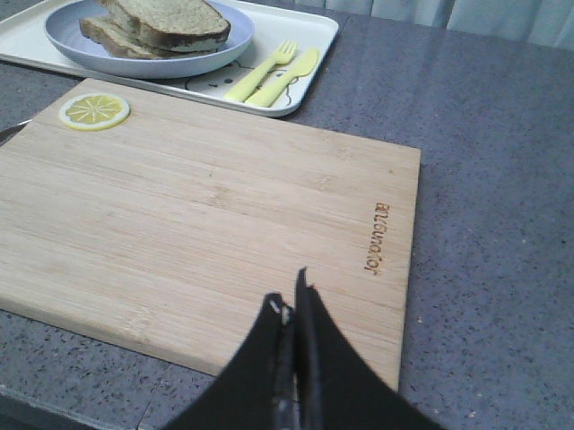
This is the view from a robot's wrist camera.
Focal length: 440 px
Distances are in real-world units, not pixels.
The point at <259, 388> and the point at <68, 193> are 29.1 centimetres apart.
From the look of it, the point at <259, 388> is 7.2 centimetres from the camera.
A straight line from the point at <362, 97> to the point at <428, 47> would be 18.7 centimetres long.
